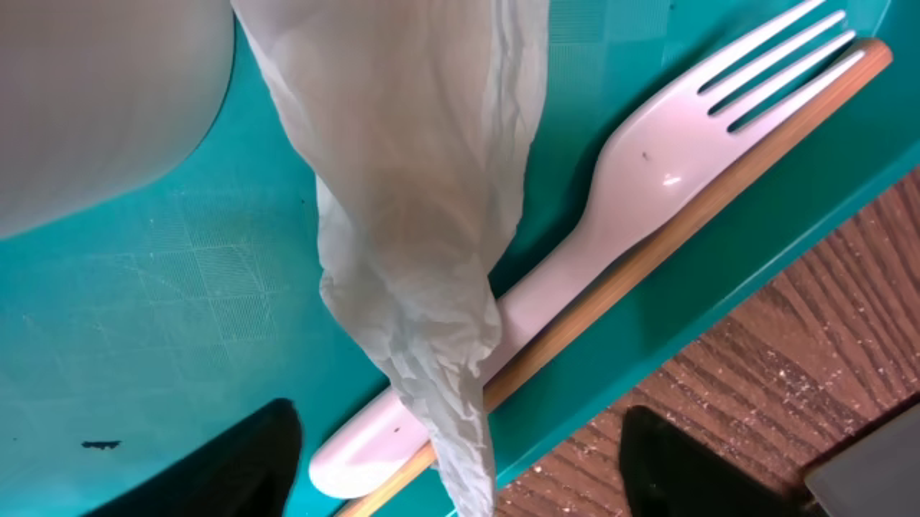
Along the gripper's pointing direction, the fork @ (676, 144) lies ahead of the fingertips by 27 millimetres.
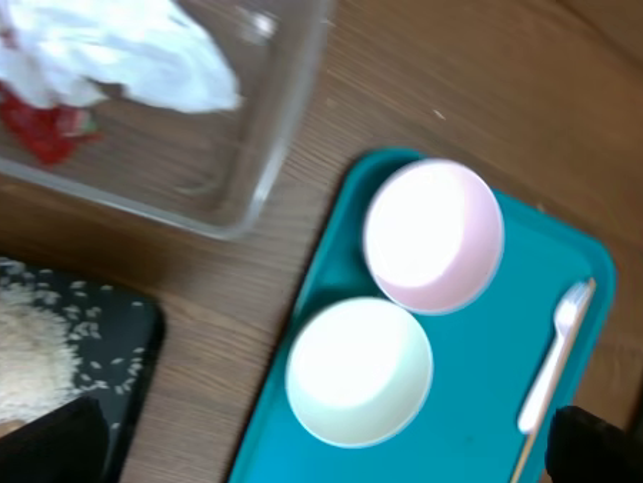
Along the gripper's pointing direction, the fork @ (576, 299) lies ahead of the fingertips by 328 millimetres.
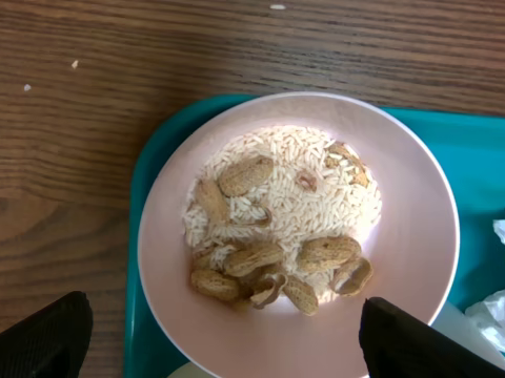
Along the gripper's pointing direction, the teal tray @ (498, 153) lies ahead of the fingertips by 85 millimetres.
